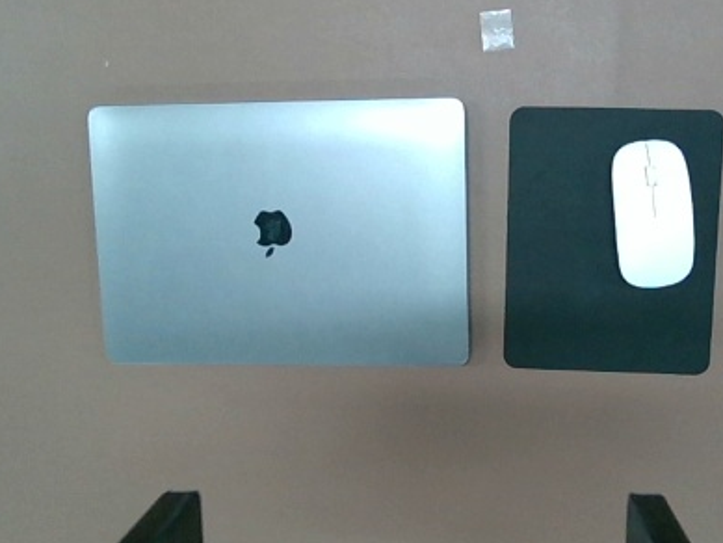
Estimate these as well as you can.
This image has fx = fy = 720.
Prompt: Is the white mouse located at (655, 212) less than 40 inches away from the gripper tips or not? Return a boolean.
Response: true

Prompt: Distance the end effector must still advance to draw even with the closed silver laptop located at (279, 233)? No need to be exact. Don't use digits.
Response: sixteen inches

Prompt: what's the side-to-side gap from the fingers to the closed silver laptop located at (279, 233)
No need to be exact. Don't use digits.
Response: five inches left

